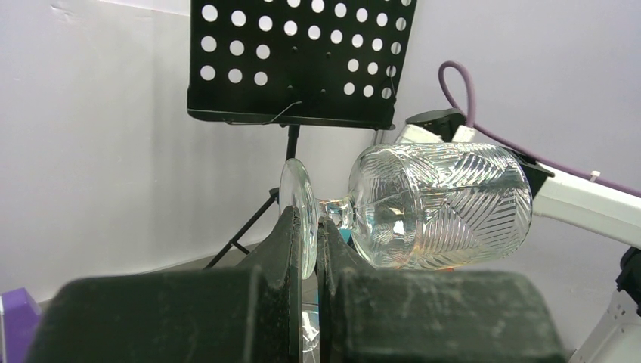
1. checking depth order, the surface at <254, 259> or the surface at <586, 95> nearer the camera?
The surface at <254, 259>.
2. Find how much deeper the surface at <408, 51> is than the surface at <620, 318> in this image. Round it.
Approximately 57 cm.
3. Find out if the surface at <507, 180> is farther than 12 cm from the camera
Yes.
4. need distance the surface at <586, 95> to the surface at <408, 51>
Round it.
Approximately 48 cm.
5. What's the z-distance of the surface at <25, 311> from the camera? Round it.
Approximately 44 cm.
